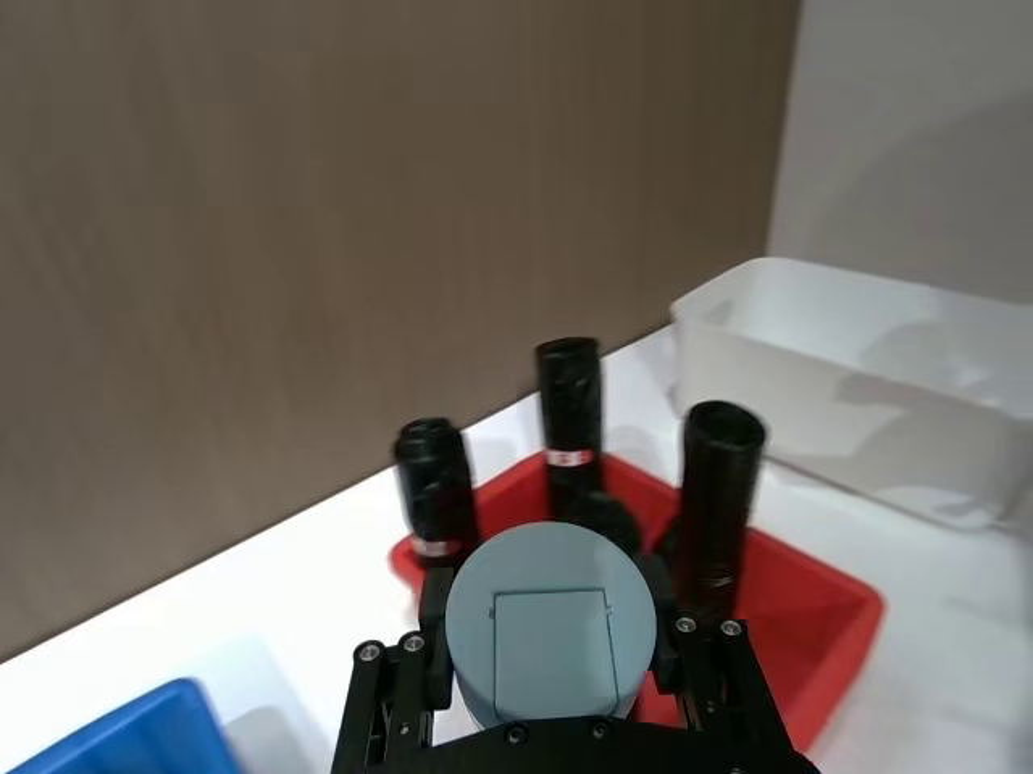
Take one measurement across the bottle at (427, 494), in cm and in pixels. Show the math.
Real size ~ 3.9 cm
Edge pixels: (402, 499), (471, 486)
Size in pixels = sqrt((471 - 402)**2 + (499 - 486)**2) = 70 px
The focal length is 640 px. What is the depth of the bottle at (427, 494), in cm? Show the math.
Depth = focal length * real size / size in pixels = 640 * 3.9 / 70 = 35.7 cm
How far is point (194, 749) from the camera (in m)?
0.340
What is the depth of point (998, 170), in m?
0.680
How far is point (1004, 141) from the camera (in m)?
0.666
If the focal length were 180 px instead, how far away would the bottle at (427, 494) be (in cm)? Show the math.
Depth = focal length * real size / size in pixels = 180 * 3.9 / 70 = 10.0 cm
